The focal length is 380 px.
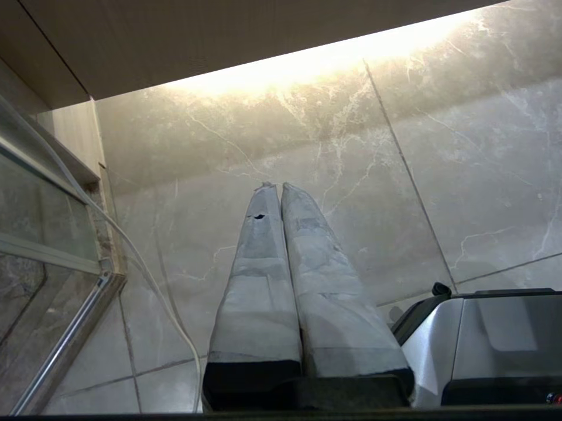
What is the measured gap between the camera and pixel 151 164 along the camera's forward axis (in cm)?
64.3

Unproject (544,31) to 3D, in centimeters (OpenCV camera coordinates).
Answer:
(50.7, -34.9, 79.4)

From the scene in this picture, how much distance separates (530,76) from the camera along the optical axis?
30.01 inches

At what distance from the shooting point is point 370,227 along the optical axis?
0.646m

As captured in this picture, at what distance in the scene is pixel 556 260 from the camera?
667mm

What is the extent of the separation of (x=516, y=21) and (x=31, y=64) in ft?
2.792

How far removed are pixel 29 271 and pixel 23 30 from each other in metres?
0.376

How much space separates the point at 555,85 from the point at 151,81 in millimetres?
738

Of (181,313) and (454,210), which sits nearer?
(181,313)

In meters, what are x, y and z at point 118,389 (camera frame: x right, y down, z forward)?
(-0.245, 0.269, 0.545)

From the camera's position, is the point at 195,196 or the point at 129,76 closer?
the point at 129,76

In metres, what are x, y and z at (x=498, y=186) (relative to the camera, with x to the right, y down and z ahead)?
(0.369, -0.040, 0.687)

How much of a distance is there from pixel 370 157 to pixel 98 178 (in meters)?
0.459

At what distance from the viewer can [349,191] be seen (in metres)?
0.660

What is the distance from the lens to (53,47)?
37.8 cm

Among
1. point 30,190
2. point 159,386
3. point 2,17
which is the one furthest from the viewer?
point 159,386

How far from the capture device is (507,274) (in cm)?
64.8

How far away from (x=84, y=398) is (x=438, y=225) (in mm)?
620

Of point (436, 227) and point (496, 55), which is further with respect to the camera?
point (496, 55)

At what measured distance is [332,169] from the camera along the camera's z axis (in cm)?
66.8

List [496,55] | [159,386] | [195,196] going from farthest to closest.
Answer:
1. [496,55]
2. [195,196]
3. [159,386]

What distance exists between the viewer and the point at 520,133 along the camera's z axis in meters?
0.723

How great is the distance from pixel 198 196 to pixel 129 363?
286 mm
